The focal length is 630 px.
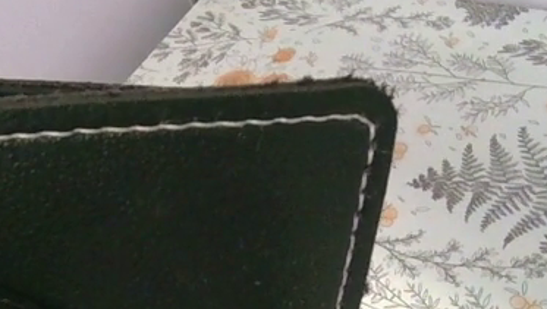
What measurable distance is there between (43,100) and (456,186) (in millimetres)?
427

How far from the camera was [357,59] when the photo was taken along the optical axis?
0.574 meters

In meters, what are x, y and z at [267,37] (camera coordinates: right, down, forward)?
(-0.009, -0.111, 0.631)

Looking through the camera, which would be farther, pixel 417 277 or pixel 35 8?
pixel 35 8

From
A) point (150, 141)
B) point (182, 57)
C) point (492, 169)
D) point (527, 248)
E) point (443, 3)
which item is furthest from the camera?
point (182, 57)

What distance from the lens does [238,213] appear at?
2.75 inches

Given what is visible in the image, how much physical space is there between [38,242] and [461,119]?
46.4 cm

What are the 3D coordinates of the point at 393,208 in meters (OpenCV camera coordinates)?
(0.084, 0.040, 0.461)

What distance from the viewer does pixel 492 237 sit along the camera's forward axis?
0.426 meters

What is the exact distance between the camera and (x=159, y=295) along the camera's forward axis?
0.072 m

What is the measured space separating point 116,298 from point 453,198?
409 mm

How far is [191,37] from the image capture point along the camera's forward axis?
0.668 meters

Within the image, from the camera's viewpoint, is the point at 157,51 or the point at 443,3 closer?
the point at 443,3

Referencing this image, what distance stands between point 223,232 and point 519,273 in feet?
1.229

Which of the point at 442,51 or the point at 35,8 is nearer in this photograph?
the point at 442,51

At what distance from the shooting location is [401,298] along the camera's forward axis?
0.413 m

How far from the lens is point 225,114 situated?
65mm

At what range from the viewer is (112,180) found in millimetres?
64

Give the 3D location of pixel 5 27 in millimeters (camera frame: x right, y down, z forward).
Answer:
(-248, -118, 570)

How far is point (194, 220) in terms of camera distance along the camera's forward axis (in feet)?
0.226

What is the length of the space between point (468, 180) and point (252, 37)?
27.2cm

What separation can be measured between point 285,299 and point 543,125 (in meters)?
0.441

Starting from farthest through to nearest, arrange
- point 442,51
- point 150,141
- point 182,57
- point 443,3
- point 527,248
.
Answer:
1. point 182,57
2. point 443,3
3. point 442,51
4. point 527,248
5. point 150,141
